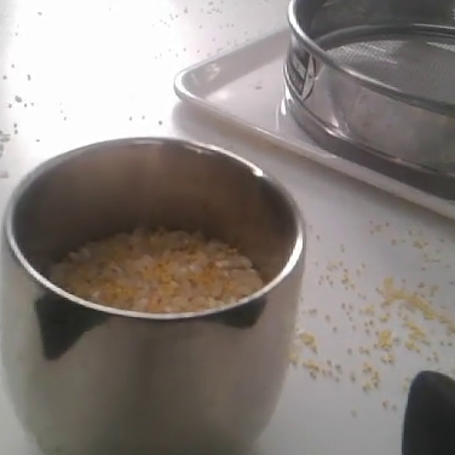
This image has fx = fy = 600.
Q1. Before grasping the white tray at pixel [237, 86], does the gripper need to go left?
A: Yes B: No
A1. B

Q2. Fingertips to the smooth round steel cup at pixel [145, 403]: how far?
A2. 1.1 centimeters

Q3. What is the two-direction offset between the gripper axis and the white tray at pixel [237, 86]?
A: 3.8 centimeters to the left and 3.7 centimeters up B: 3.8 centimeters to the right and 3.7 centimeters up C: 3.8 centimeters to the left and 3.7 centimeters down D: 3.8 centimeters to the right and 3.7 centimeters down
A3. B

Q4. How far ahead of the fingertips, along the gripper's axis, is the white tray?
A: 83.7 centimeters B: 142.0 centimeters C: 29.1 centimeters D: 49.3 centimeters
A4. C

